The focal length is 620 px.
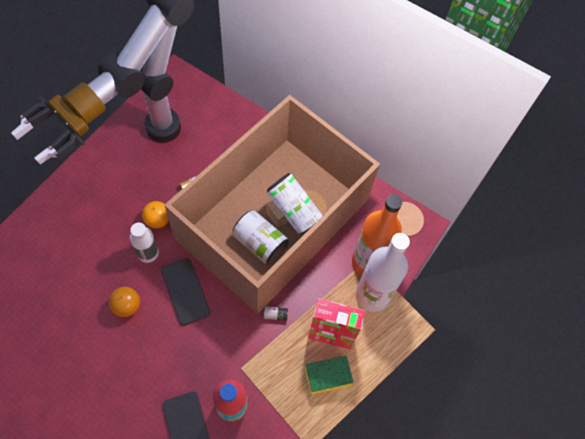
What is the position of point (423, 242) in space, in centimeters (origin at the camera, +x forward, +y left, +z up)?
(143.5, -30.2, -5.3)

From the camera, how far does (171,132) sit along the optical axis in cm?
149.1

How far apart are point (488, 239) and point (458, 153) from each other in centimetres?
90.0

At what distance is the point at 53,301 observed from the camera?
4.370ft

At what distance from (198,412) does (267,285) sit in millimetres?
288

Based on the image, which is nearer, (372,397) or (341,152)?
(341,152)

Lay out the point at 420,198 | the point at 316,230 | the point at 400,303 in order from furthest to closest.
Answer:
the point at 420,198
the point at 400,303
the point at 316,230

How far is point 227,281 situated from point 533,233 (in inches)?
60.55

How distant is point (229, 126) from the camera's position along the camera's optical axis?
1.546 metres

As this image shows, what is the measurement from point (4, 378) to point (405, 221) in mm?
928

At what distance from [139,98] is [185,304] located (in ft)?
1.849

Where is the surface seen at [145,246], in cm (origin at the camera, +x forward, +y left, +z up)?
(130.4, 30.8, -5.6)

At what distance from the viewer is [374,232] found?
1210 mm

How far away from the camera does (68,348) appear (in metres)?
1.290

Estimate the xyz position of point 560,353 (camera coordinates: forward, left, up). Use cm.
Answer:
(221.9, -95.9, -47.8)

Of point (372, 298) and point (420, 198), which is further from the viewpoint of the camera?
point (420, 198)

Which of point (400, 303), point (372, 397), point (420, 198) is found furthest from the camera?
point (372, 397)

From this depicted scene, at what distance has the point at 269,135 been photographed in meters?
1.426

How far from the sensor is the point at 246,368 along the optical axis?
128.8 cm

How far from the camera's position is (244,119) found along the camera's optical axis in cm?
155.7

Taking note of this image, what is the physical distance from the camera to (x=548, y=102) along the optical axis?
8.856ft

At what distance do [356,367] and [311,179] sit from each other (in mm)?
456
